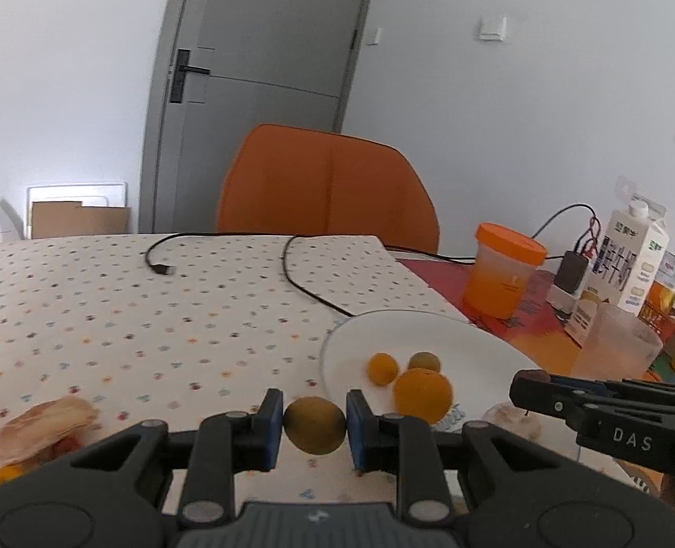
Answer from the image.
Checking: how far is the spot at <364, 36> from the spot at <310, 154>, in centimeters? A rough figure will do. 119 cm
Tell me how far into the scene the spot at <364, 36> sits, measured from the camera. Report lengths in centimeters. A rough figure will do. 155 cm
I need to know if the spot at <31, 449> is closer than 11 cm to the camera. No
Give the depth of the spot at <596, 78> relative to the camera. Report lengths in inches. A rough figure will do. 27 in
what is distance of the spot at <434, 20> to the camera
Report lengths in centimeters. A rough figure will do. 115 cm
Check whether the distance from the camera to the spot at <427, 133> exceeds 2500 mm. No
